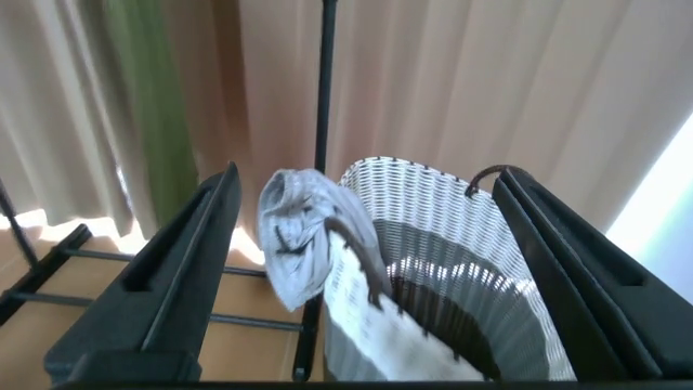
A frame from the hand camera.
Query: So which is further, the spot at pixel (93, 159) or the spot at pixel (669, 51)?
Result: spot at pixel (93, 159)
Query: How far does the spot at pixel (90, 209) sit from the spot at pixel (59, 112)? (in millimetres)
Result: 296
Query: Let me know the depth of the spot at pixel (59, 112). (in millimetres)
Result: 803
